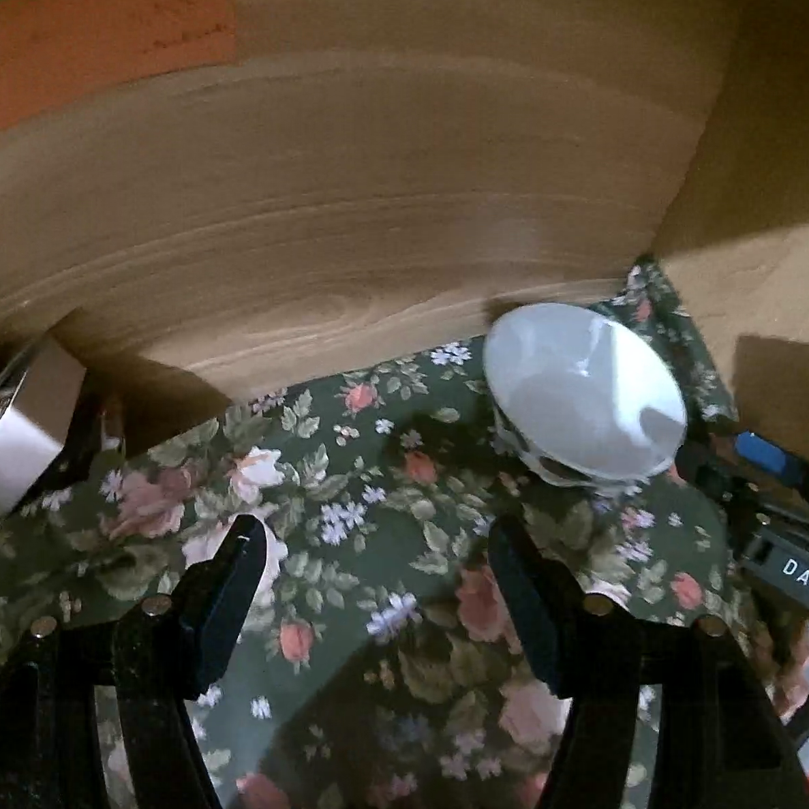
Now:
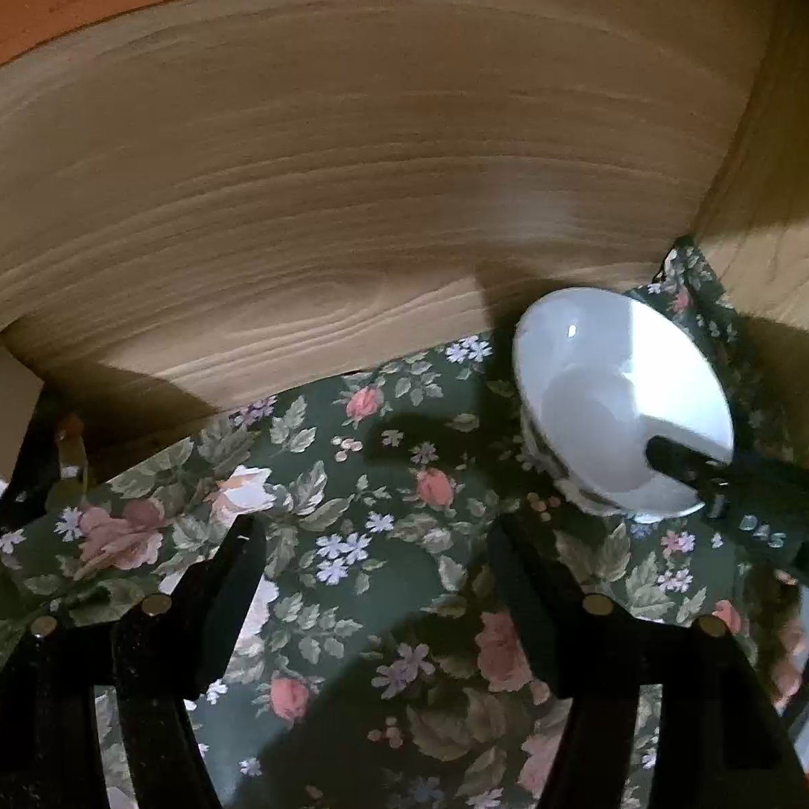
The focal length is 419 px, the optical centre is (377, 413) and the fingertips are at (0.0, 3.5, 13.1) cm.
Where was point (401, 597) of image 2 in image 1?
[392, 555]
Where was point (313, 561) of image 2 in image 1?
[318, 525]
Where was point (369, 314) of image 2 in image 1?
[364, 322]
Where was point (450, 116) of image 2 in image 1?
[433, 162]
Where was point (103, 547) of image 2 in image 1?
[138, 509]
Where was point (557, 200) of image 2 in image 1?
[525, 228]
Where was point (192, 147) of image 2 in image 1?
[227, 182]
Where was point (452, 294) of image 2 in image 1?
[434, 306]
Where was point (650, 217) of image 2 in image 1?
[612, 239]
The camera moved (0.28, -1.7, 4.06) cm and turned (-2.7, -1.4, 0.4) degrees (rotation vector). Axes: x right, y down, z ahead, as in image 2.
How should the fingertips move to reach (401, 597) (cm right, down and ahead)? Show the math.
Match in image 1: (392, 555)
Lens distortion: too large to triangulate
Estimated depth ≈ 17.3 cm
Right of the camera ≈ 1.1 cm
Down from the camera ≈ 8.2 cm
Offset = (right, down, depth) - fingertips = (1.1, 8.2, 17.3) - (0.0, 3.5, 13.1) = (1.1, 4.7, 4.2) cm
Between the fingers? no
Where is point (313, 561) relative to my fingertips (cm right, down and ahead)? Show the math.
Match in image 1: (318, 525)
Lens distortion: small
Without the rotation = (318, 525) rotated by (2.7, 1.4, -0.4) degrees = (330, 504)
Shift in y = 504 - 561 = -57 px
Pixels from centre = 504 - 413 = 91 px
Depth = (focal length · move down - pixels from centre · move ahead) / shift = (419 · (-1.7) - 91 · 4.06) / (-57) = (-712.3 - 369.46) / (-57) = -1081.76 / (-57) = 19.0 cm
Right of the camera ≈ -3.0 cm
Down from the camera ≈ 7.0 cm
Offset = (right, down, depth) - fingertips = (-3.0, 7.0, 19.0) - (0.0, 3.5, 13.1) = (-3.0, 3.5, 5.9) cm
Between the fingers? no
